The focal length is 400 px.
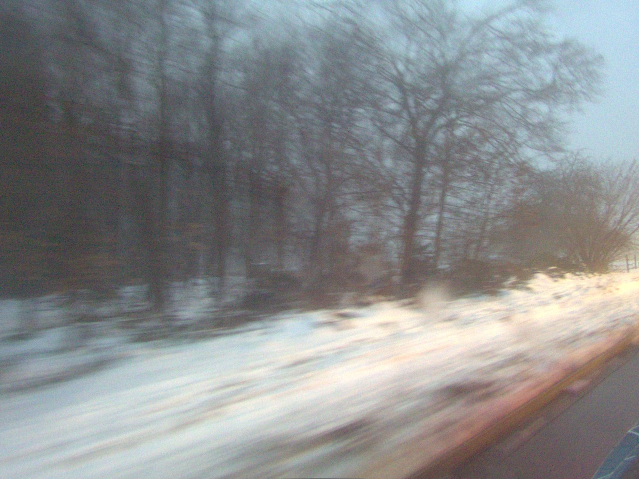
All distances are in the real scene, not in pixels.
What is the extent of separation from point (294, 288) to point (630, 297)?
8.53 meters

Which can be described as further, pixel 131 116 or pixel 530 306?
pixel 530 306

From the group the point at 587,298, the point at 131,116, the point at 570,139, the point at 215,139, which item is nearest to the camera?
the point at 131,116

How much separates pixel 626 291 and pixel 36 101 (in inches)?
531

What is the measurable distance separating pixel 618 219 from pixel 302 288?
15.2 m

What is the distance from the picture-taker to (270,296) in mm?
7121

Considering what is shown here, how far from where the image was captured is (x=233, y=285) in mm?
7914

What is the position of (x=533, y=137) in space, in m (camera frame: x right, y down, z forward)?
(8.53, -3.91, 15.67)

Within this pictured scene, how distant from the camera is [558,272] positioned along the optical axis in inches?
505

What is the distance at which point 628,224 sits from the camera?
17.5 metres

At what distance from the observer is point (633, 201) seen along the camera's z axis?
15.9m

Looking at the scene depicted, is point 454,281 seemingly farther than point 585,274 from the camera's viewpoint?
No

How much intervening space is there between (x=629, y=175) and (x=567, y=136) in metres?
2.88

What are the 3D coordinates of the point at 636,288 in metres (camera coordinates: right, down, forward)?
(9.38, 1.40, 11.66)

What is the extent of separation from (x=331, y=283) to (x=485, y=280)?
6.02m

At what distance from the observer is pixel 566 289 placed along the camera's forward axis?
9.96m

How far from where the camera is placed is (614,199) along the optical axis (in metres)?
17.3

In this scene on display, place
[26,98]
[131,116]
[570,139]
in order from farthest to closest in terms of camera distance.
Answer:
[570,139] > [131,116] > [26,98]

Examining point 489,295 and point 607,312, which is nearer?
point 607,312

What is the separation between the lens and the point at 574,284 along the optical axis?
433 inches

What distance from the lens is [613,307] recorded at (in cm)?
822

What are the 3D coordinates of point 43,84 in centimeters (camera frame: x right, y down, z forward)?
(-175, -95, 251)

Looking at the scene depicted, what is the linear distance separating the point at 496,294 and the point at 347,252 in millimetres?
3613
